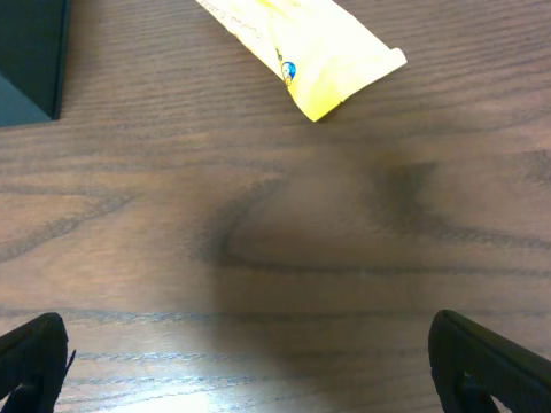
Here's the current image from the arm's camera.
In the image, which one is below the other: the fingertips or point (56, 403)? Point (56, 403)
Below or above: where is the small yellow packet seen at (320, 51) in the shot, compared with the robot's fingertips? Above
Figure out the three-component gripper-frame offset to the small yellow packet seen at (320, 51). Right by 3.9 cm; up by 6.4 cm; forward by 13.0 cm
